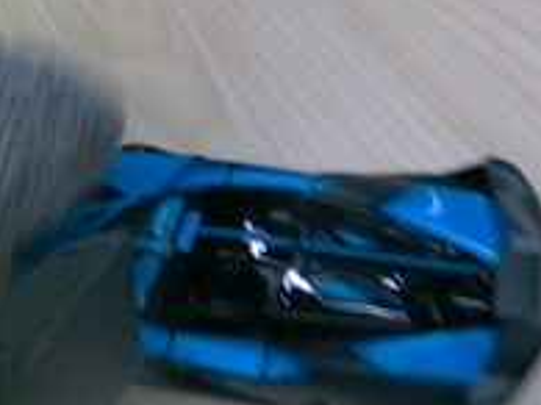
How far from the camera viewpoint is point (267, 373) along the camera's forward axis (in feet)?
0.47

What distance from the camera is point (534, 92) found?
20.6cm

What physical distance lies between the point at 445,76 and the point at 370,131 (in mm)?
37

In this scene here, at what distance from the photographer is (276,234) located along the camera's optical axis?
15.4 cm

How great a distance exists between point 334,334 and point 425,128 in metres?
0.09

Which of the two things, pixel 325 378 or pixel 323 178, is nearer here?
pixel 325 378

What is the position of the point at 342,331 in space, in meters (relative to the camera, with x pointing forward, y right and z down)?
(0.140, 0.017, 0.030)

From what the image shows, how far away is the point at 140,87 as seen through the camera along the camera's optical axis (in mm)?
241

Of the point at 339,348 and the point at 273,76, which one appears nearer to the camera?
the point at 339,348

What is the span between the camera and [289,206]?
15.9cm

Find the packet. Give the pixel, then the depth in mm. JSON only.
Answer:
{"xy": [320, 278], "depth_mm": 146}

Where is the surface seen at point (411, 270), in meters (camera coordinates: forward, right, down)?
(0.144, 0.035, 0.017)

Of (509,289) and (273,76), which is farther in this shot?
(273,76)

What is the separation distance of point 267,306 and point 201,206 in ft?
0.12

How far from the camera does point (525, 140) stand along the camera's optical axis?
196 millimetres

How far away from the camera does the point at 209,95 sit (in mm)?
232

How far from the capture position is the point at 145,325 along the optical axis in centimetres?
15.5

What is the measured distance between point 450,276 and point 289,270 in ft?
0.13
